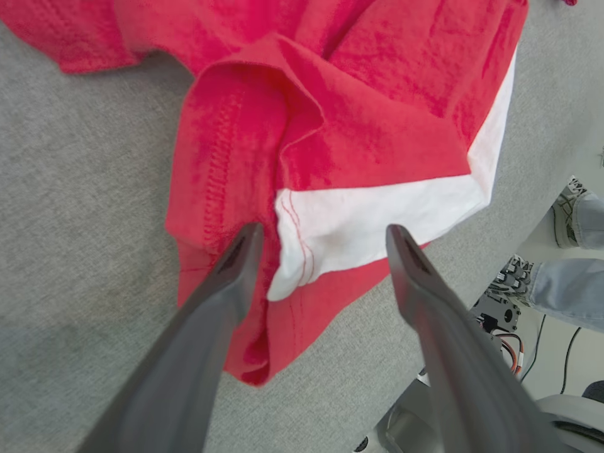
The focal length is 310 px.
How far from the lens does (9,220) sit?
0.110m

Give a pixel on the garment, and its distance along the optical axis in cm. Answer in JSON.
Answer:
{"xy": [353, 113], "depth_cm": 12.1}

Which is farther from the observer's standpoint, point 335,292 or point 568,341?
point 568,341

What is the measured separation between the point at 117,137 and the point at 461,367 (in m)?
0.137

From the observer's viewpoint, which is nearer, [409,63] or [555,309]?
[409,63]

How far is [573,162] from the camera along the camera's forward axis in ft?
0.984

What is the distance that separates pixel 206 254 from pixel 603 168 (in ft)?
4.886

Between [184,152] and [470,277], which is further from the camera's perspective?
[470,277]

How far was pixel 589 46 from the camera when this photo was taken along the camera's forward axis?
299 mm

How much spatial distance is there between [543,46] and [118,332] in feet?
1.236

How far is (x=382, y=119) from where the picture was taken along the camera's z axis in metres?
0.126

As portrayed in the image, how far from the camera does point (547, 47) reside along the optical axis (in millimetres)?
256

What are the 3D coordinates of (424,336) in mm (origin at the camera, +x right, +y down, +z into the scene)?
(30, 27, 75)

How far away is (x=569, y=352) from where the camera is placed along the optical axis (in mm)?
993

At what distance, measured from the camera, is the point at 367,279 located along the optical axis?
0.483 feet

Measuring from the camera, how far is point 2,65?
107 mm

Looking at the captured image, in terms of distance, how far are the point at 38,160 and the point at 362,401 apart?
207 mm

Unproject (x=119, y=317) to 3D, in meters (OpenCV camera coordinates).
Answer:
(-0.073, 0.036, 0.126)
